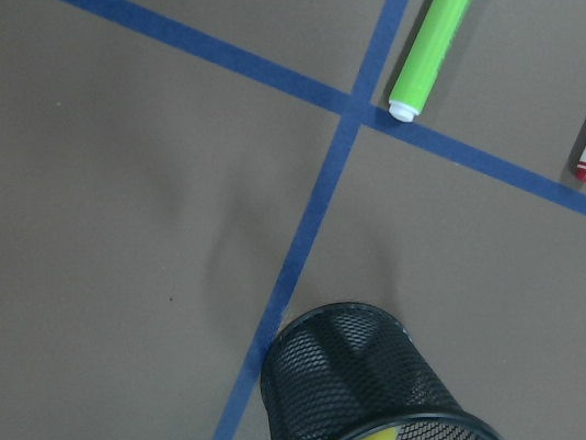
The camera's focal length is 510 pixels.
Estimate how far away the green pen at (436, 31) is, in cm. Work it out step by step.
Physical size ~ 1.4 cm
Edge pixels: (422, 25), (452, 38)
Size in pixels = sqrt((452 - 422)**2 + (38 - 25)**2) = 33 px
Distance = focal length * physical size / size in pixels = 510 * 1.4 / 33 = 21.6 cm
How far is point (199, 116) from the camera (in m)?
0.221
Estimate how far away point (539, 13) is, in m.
0.241
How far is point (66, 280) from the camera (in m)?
0.227
